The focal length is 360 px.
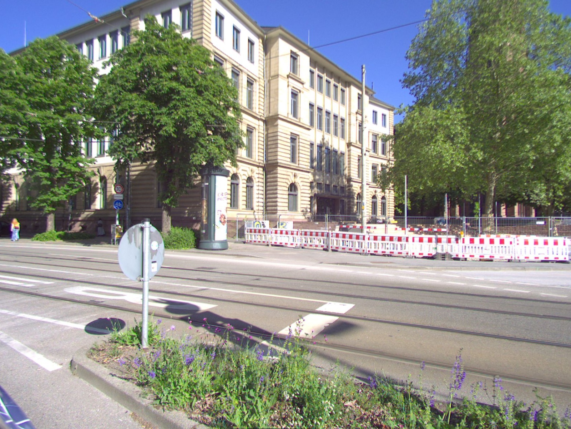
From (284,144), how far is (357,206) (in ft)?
56.9

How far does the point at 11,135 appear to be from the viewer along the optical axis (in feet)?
74.7

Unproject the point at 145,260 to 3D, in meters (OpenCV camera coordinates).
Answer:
(-5.78, 1.83, 14.53)

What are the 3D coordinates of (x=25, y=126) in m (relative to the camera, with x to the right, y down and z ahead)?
(-17.76, -5.83, 23.79)

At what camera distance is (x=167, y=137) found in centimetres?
1712

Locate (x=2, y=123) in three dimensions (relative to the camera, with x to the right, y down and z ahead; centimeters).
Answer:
(-2079, -646, 2561)

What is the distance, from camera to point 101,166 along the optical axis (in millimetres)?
32150

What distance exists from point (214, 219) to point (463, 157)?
18.2 metres

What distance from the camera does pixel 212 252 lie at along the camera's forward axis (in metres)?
18.8

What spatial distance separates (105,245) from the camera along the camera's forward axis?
2322cm

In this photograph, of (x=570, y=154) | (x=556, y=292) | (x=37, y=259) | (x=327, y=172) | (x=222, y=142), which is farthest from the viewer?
(x=327, y=172)

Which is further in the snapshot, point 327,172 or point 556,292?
point 327,172

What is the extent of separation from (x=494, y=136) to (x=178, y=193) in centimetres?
2621

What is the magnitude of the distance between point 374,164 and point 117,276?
48780mm

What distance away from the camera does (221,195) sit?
1942 centimetres

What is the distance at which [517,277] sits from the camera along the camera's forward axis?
1090 cm

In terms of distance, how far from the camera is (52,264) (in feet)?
40.9

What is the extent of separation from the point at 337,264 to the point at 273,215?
67.0 ft

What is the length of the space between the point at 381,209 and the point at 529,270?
4299 cm

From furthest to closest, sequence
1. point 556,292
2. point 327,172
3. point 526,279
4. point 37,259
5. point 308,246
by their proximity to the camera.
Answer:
point 327,172 → point 308,246 → point 37,259 → point 526,279 → point 556,292

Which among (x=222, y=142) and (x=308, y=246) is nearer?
(x=222, y=142)

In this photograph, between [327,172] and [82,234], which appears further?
[327,172]

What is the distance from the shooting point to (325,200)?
140ft
